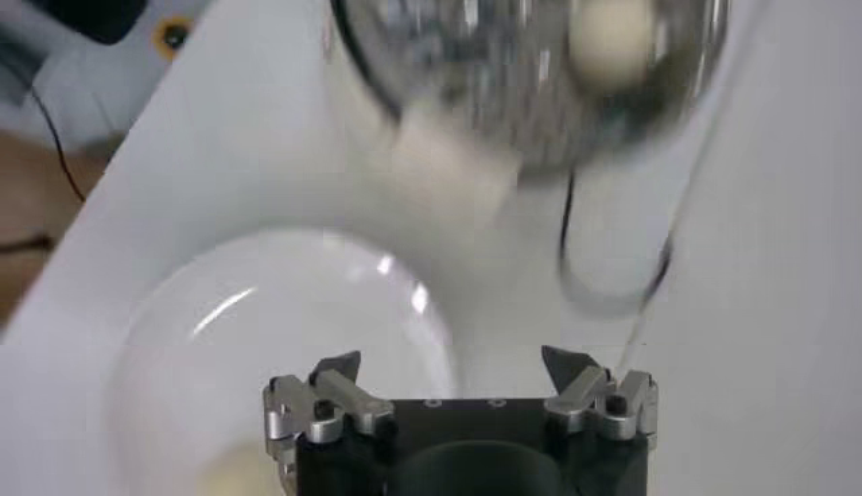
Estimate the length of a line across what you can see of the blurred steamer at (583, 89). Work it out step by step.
Actual span ≈ 24.8 cm
Endpoints: (371, 89), (705, 89)
Span in pixels = 705 - 371 = 334 px
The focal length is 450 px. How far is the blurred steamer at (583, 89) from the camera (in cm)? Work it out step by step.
Depth = focal length * actual span / span in pixels = 450 * 24.8 / 334 = 33.4 cm
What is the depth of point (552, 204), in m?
0.534
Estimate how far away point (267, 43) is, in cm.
43.6
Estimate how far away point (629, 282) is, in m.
0.567
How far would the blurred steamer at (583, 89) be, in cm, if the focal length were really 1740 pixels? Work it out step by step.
Depth = focal length * actual span / span in pixels = 1740 * 24.8 / 334 = 129.2 cm
